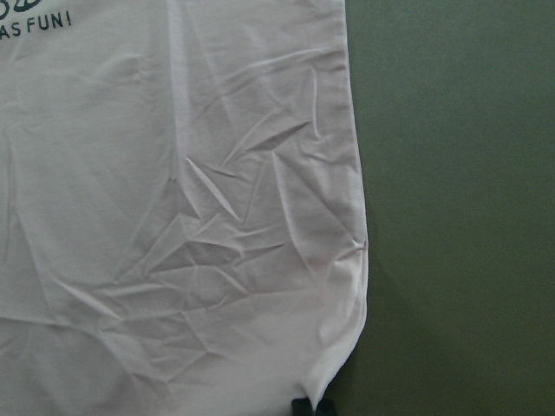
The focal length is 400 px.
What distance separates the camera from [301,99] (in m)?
0.243

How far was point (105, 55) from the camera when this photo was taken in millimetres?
271

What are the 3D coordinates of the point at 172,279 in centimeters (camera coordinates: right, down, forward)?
(-6.5, 4.5, 24.5)

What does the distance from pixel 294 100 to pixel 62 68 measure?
16.6 cm

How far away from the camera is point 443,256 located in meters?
0.218

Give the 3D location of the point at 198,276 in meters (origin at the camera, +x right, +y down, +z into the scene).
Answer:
(-0.049, 0.042, 0.242)

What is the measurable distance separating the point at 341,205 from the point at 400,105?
68 mm

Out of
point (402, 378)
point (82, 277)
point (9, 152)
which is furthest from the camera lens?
point (9, 152)

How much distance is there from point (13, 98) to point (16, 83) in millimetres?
11

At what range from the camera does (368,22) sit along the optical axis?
0.791 feet

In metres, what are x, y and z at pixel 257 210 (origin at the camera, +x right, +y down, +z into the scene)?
(-0.012, 0.002, 0.240)

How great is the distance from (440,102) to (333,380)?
0.167m

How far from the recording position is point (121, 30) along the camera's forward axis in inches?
10.66

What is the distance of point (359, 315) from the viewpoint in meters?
0.219

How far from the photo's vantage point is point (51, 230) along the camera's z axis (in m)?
0.264

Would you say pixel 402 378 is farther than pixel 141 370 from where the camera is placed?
No

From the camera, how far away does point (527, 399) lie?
0.202 metres

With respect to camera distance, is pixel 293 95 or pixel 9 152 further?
pixel 9 152

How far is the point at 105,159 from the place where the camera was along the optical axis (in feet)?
0.862

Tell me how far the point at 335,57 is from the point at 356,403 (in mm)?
199

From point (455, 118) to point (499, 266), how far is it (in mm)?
84

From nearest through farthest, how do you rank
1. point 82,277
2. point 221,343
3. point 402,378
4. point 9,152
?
point 402,378 → point 221,343 → point 82,277 → point 9,152

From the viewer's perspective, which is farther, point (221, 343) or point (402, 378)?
point (221, 343)
